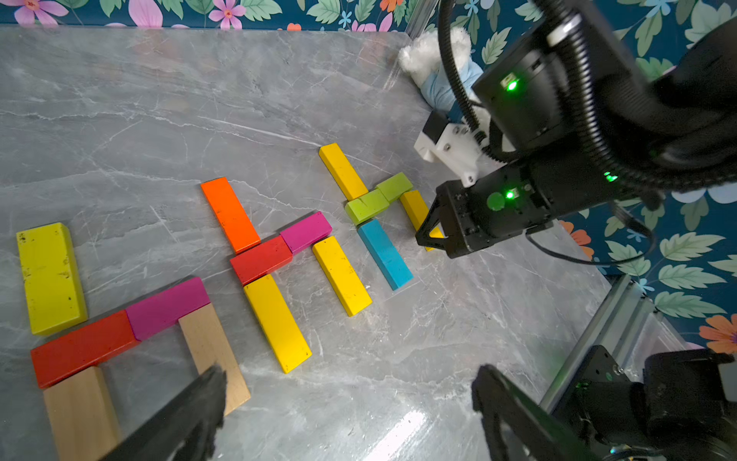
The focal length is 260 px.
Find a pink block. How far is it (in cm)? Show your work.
Position in the image: (157, 312)
Edges: (160, 292), (175, 322)
Size in the image = sqrt((175 - 160)^2 + (322 - 292)^2) = 34 px
Actual size: about 3.0 cm
Depth = focal length * actual size / size in the image = 260 * 3.0 / 34 = 22.9 cm
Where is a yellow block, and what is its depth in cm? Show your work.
Position in the image: (267, 301)
Edges: (255, 281), (299, 364)
Size in the image = sqrt((299 - 255)^2 + (364 - 281)^2) = 94 px
Actual size: about 9.0 cm
Depth = focal length * actual size / size in the image = 260 * 9.0 / 94 = 24.9 cm
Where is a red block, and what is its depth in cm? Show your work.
Position in the image: (103, 338)
Edges: (74, 331), (90, 366)
Size in the image = sqrt((90 - 74)^2 + (366 - 331)^2) = 38 px
Actual size: about 3.0 cm
Depth = focal length * actual size / size in the image = 260 * 3.0 / 38 = 20.5 cm
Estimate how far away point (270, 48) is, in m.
0.465
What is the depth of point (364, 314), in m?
0.307
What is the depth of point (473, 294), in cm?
37.4
